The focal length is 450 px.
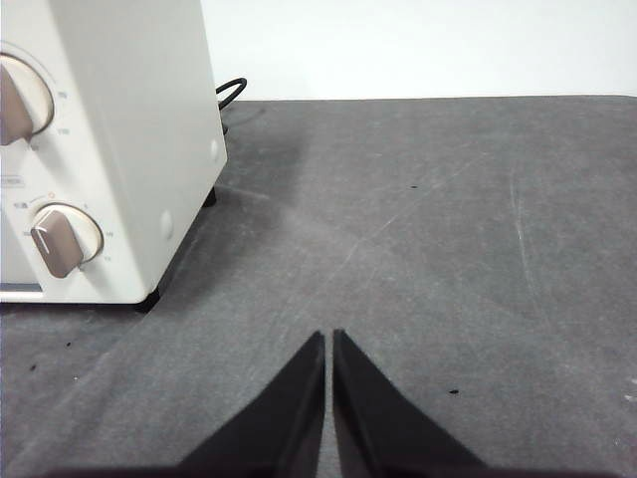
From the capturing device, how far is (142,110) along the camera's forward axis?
26.0cm

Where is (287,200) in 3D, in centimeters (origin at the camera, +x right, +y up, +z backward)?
(-3.8, 3.6, -43.2)

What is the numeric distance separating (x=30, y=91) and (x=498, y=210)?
1.167ft

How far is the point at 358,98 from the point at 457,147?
223 millimetres

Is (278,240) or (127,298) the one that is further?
(278,240)

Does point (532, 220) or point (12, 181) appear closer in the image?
point (12, 181)

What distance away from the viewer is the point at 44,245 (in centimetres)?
22.8

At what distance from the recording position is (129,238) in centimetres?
25.0

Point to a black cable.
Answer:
[230, 92]

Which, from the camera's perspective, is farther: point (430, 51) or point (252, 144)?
point (430, 51)

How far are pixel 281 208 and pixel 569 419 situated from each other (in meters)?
0.280

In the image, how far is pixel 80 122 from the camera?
21.0 centimetres

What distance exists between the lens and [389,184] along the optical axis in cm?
45.4

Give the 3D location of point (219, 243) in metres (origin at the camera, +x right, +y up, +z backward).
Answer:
(-0.089, -0.005, -0.374)

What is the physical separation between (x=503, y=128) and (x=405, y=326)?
0.384 metres

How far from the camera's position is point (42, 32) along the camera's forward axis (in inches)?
7.40

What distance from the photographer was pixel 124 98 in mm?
240

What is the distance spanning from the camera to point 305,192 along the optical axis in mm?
445
